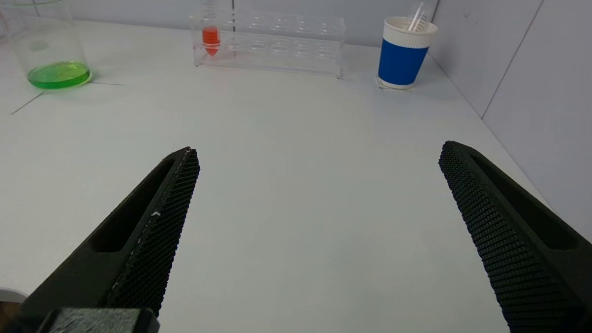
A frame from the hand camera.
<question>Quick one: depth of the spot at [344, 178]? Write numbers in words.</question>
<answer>Three hundred twenty-six millimetres.</answer>
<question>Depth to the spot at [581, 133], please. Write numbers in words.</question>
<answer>Two hundred ninety-one millimetres.</answer>
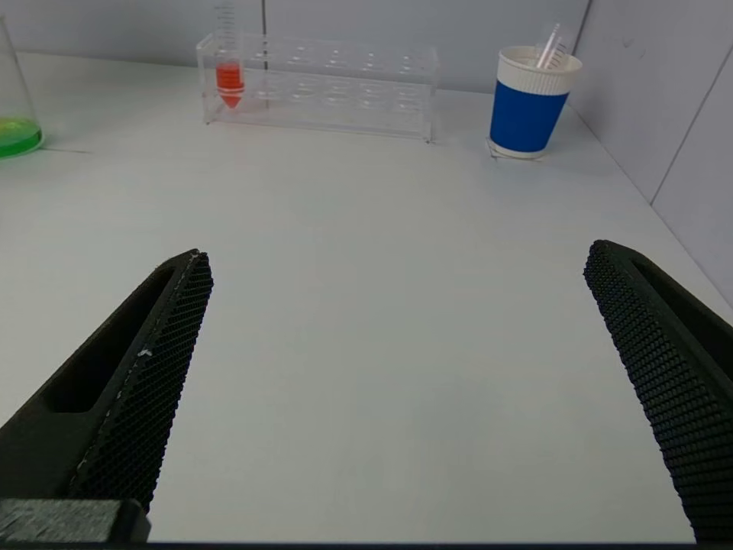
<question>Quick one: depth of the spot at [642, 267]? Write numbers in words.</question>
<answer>One hundred eight millimetres.</answer>
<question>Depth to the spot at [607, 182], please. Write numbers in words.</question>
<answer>Four hundred eighty-three millimetres.</answer>
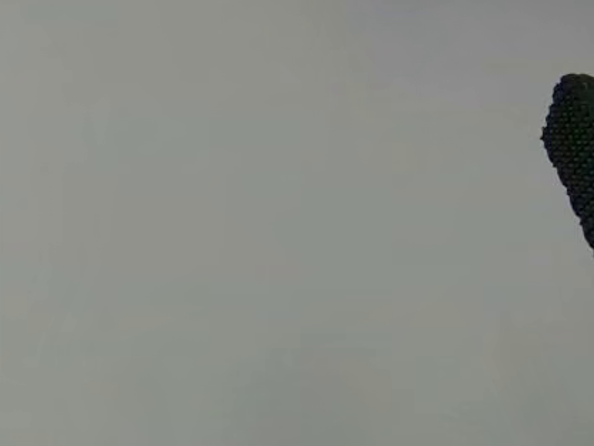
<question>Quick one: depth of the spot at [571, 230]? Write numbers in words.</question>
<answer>Three hundred forty-three millimetres.</answer>
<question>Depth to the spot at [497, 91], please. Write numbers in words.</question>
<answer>Four hundred two millimetres.</answer>
